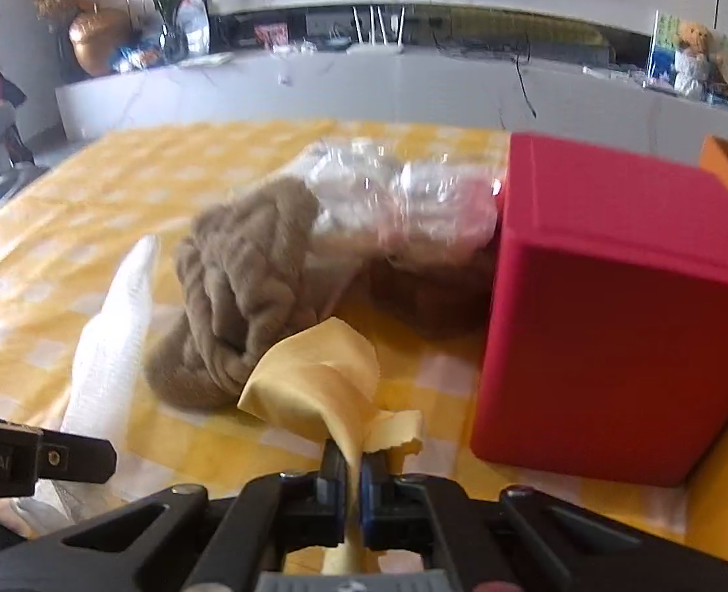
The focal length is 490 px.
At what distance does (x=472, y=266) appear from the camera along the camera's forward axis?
0.822 ft

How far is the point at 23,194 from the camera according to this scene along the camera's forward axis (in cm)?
53.4

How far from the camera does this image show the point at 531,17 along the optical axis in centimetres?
155.9

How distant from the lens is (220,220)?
0.28 metres

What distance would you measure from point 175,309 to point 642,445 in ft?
0.93

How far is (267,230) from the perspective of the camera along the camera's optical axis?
0.24 metres

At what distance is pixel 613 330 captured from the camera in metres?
0.15

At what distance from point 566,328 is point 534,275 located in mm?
24

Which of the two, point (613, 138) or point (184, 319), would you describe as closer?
point (184, 319)

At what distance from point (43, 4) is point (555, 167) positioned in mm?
2608

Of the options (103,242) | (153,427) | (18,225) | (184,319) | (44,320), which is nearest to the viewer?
(153,427)

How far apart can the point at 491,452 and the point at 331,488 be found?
5.23 inches

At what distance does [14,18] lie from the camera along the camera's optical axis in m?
1.72

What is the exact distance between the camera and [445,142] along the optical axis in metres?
0.54

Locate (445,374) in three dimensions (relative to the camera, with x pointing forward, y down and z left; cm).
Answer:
(25.9, 4.1, -4.4)

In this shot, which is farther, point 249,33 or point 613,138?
point 249,33

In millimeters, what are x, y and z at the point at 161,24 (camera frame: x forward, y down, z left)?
(1871, -1261, 907)

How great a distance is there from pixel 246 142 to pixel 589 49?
5.227ft

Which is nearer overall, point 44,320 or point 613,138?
point 44,320

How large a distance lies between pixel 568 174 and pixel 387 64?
1.60 metres

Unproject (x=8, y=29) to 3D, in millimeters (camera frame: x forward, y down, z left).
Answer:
(1717, -1387, 1757)

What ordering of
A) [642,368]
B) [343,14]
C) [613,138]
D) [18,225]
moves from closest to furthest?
[642,368], [18,225], [613,138], [343,14]

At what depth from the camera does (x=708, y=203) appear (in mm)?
174
